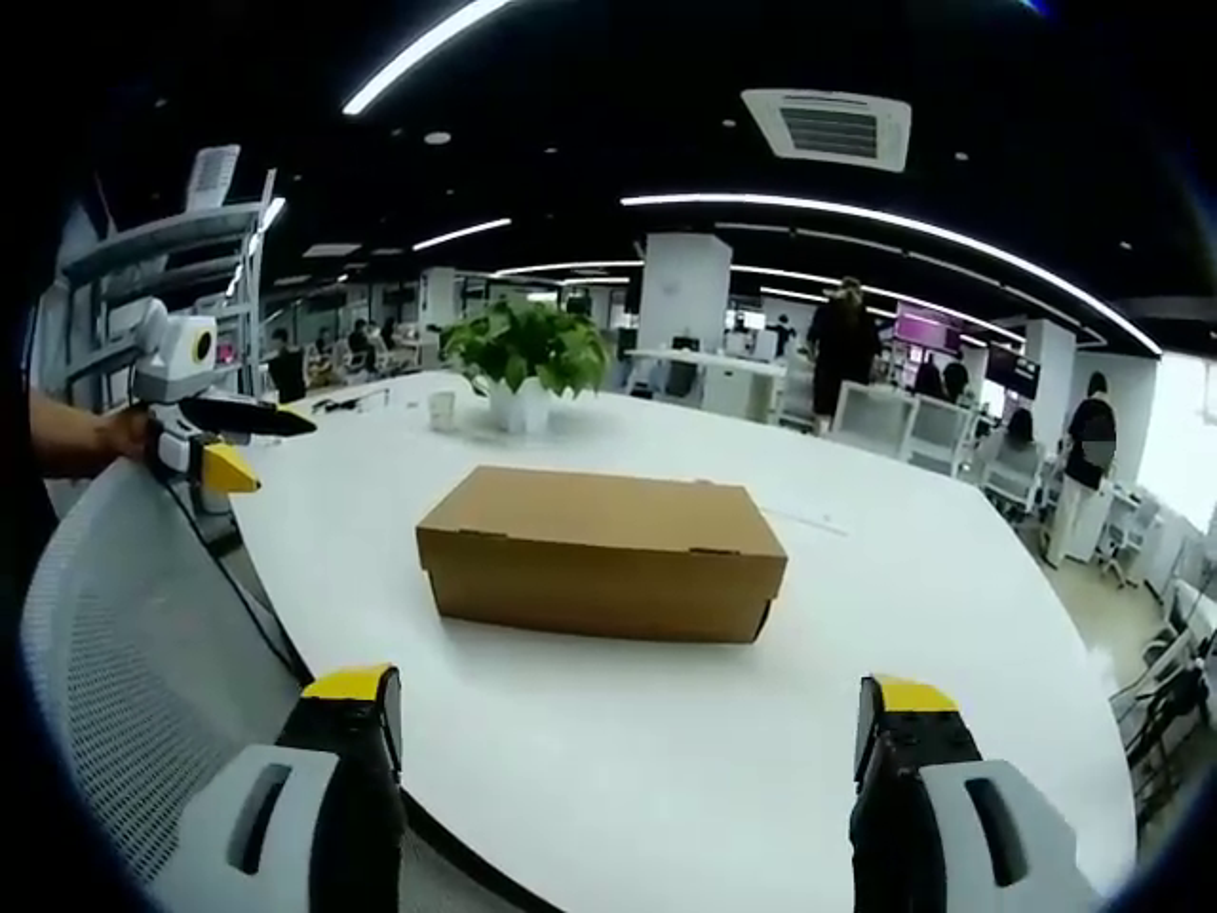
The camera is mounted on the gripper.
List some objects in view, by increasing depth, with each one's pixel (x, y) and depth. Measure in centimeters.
brown cardboard box: [611, 556]; 29.3 cm
green potted plant: [518, 358]; 72.6 cm
white cup: [442, 404]; 85.3 cm
white office chair: [877, 419]; 184.5 cm
white office chair: [940, 430]; 197.1 cm
purple display screen: [930, 330]; 243.1 cm
white office chair: [799, 406]; 301.2 cm
white office chair: [341, 350]; 459.8 cm
white office chair: [645, 375]; 501.9 cm

